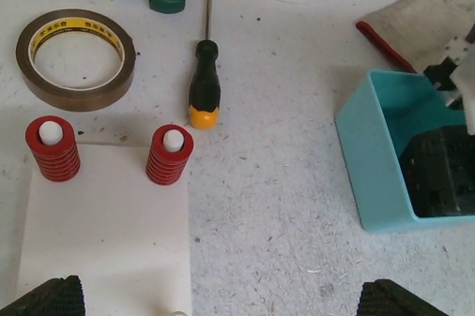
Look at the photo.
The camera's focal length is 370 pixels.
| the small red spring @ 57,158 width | 28 millimeters |
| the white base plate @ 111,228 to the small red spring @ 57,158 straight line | 66 millimeters |
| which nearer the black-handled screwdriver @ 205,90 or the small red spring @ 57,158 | the small red spring |
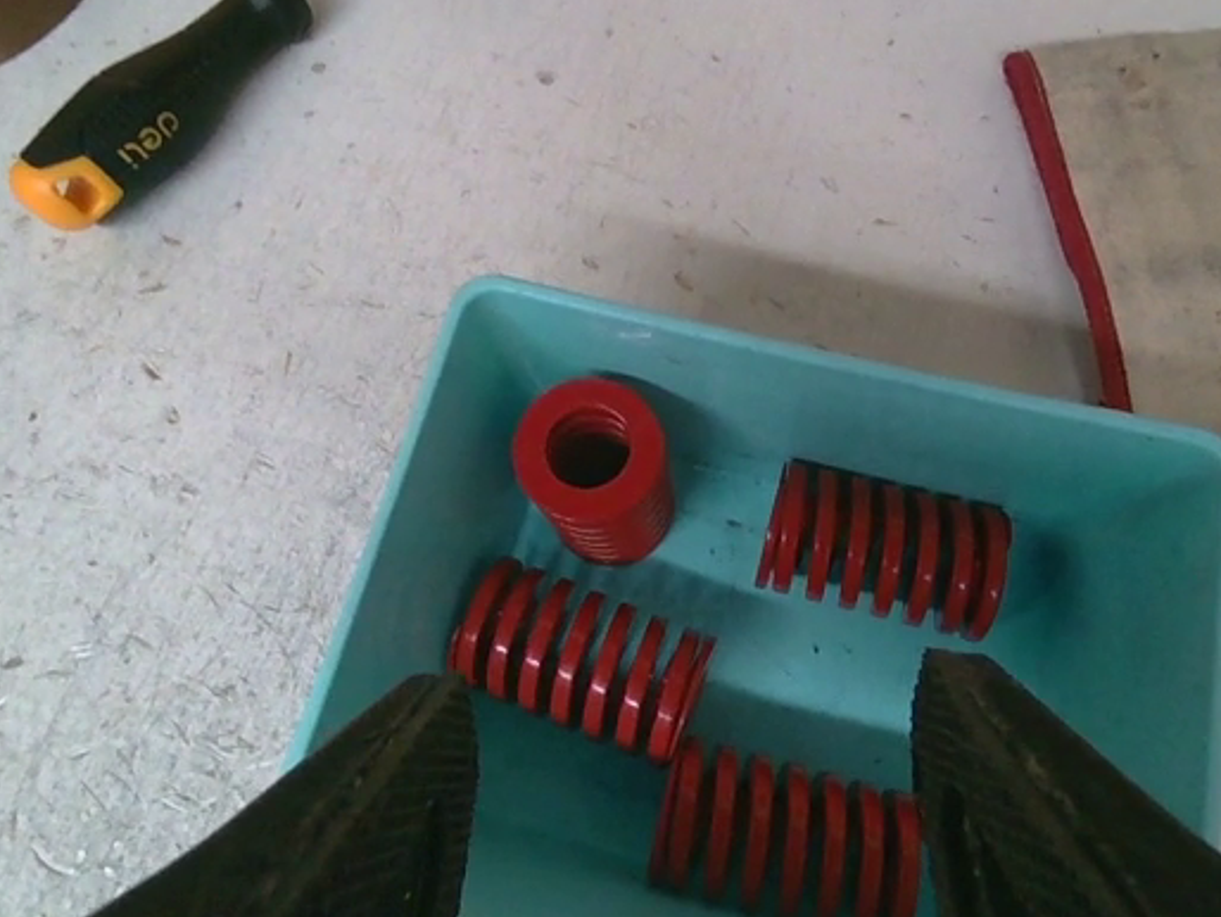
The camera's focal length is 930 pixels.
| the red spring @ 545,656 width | 26 millimeters |
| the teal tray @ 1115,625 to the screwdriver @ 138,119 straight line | 268 millimeters |
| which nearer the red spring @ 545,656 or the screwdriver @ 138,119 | the red spring |
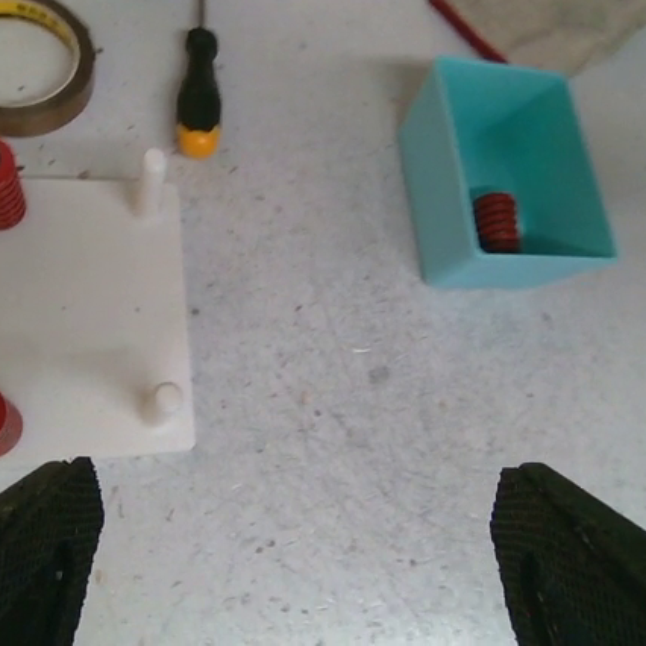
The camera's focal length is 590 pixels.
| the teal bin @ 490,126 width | 121 millimeters |
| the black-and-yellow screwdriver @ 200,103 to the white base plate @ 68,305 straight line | 149 millimeters |
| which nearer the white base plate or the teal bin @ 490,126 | the white base plate |
